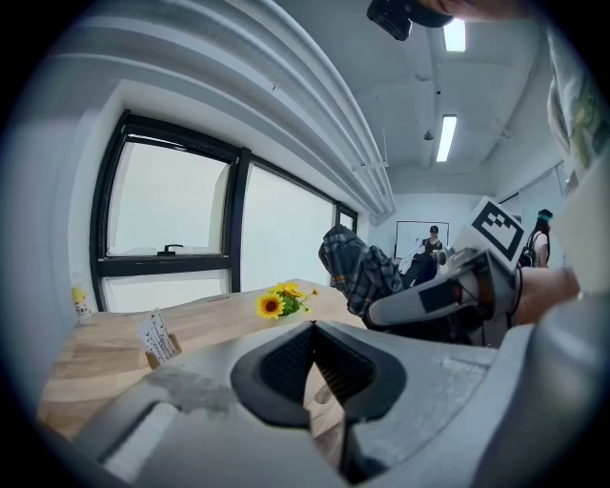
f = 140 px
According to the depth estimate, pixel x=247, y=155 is 968 millimeters from the camera.
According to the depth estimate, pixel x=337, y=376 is 73 millimeters from the camera.
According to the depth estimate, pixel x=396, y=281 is 134 millimeters from the camera.
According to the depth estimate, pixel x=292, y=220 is 1544 millimeters from the camera.
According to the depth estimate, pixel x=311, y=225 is 1824 millimeters from the camera.
